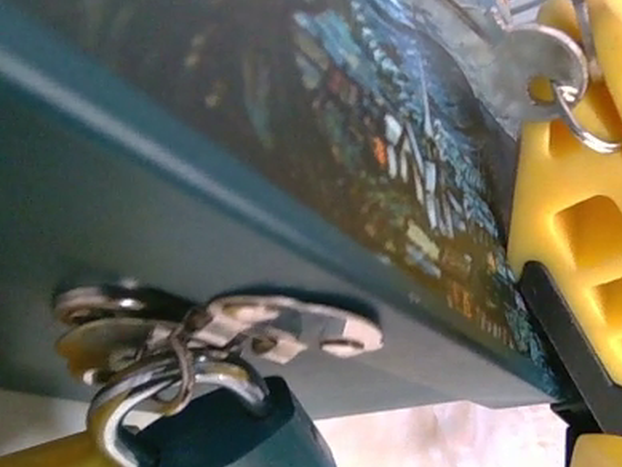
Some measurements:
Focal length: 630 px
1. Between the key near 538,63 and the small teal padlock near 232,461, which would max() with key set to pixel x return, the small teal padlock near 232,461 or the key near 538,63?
The key
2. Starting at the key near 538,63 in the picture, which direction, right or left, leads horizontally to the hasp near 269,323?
Left
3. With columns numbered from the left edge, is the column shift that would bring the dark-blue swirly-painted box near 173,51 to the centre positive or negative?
Positive
